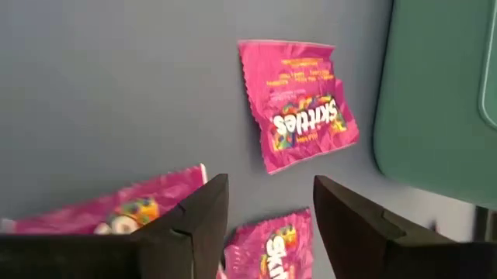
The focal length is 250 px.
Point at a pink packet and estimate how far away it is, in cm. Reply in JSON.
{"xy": [300, 111], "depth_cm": 15.2}
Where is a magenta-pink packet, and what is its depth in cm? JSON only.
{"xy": [268, 251], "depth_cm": 14.2}
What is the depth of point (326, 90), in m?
0.166
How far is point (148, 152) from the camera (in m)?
0.104
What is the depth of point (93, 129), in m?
0.092
